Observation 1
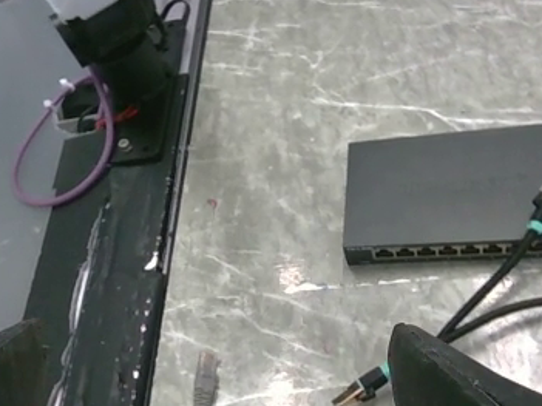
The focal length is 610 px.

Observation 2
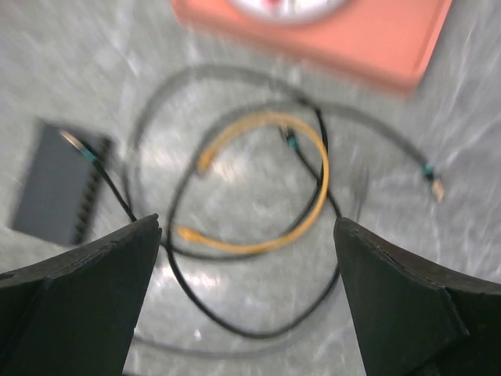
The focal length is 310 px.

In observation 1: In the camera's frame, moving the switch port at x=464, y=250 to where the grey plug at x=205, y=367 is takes 179 mm left, 84 mm down and 21 mm forward.
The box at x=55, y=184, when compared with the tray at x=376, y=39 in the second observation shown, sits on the left.
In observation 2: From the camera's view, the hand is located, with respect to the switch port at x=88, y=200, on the right.
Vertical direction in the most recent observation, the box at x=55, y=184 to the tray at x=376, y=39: up.
